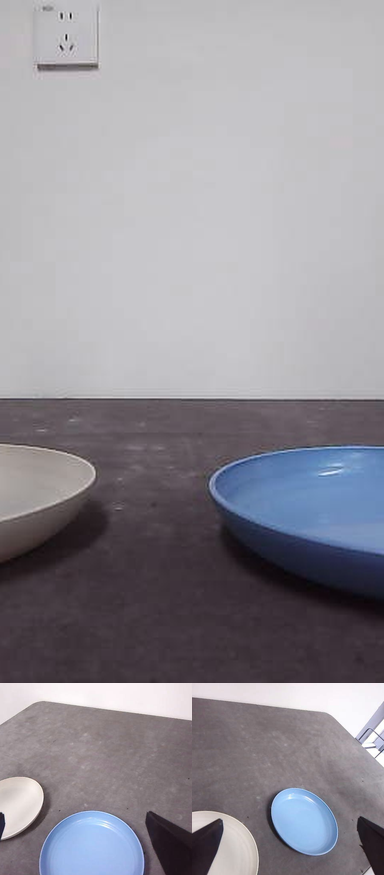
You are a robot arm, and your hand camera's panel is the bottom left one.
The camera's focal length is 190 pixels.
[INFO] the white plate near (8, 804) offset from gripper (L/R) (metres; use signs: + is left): +0.180
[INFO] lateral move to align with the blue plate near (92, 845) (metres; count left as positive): -0.036
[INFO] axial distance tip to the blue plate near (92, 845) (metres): 0.215
